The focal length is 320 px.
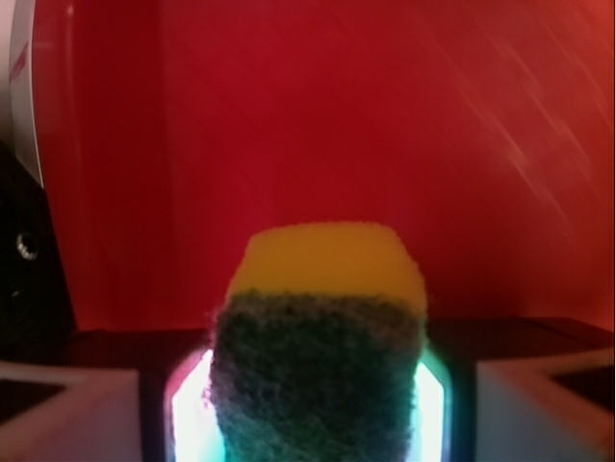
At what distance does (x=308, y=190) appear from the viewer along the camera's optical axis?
0.076 m

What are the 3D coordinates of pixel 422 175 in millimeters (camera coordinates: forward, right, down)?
(70, 29, -13)

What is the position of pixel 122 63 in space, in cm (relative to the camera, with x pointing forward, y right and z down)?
(7.1, -4.0, -4.1)

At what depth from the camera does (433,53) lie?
6.3cm

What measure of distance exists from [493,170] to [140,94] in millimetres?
83

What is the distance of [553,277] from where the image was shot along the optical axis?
72 mm

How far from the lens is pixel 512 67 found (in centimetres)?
6.1

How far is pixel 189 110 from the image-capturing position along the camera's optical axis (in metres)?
0.074

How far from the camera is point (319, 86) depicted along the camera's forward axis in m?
0.068

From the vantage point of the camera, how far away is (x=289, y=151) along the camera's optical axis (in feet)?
0.241

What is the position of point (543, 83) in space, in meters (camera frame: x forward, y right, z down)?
(0.060, 0.052, -0.032)

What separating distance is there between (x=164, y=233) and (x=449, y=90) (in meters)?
0.074

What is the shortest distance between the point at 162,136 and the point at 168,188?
0.50 inches

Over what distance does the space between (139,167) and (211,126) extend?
2.1 cm

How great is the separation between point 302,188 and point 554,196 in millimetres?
57

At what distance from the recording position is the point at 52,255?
0.081 metres

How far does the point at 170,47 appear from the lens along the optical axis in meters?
0.070
